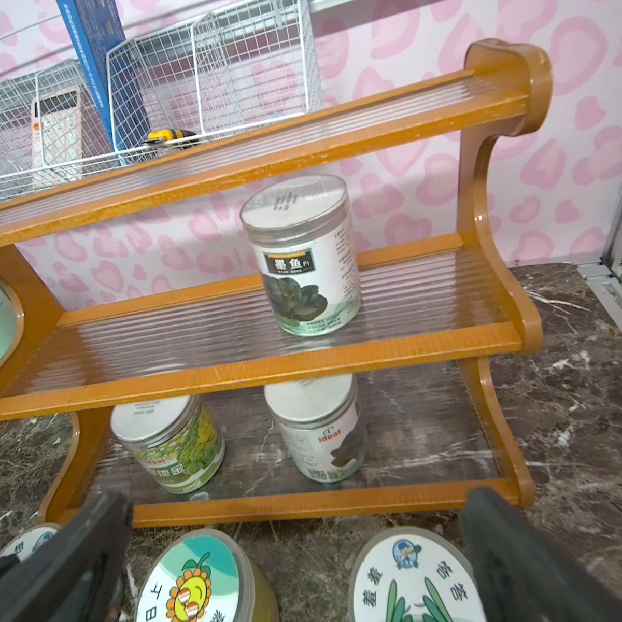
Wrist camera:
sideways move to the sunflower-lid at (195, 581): 7.1 centimeters to the left
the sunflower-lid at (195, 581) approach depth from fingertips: 8.2 centimeters
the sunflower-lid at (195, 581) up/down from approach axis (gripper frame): 18.9 centimeters down
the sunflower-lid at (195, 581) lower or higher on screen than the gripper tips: lower
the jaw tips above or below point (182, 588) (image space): above
